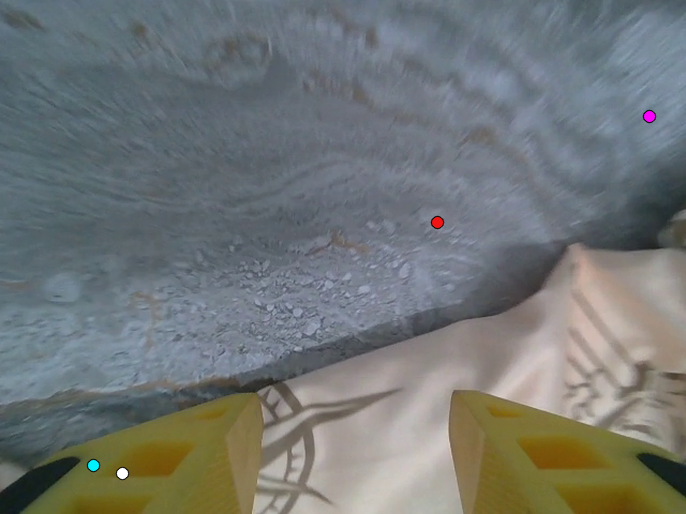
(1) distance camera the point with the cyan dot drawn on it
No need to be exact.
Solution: Approximately 62 mm.
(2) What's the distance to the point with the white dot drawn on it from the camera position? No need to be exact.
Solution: Approximately 63 mm.
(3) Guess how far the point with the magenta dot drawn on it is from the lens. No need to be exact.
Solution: Approximately 155 mm.
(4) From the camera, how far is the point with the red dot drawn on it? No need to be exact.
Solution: Approximately 149 mm.
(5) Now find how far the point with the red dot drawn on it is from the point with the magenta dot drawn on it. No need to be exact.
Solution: Approximately 90 mm.
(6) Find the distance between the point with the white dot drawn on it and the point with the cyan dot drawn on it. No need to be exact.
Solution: Approximately 4 mm.
